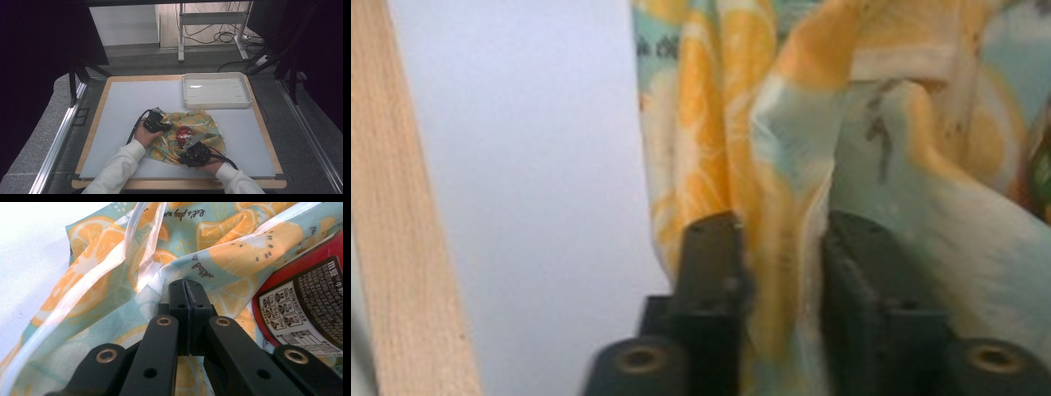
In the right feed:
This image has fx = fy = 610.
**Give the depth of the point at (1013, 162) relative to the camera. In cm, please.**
Depth: 10.5 cm.

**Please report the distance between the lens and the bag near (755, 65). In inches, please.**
Maybe 4.1 in.

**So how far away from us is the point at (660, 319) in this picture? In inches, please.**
About 3.0 in from the camera.

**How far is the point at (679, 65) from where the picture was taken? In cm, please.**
The point at (679, 65) sits about 12.1 cm away.

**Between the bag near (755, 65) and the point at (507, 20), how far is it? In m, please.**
They're about 0.087 m apart.

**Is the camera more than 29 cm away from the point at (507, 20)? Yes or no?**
no

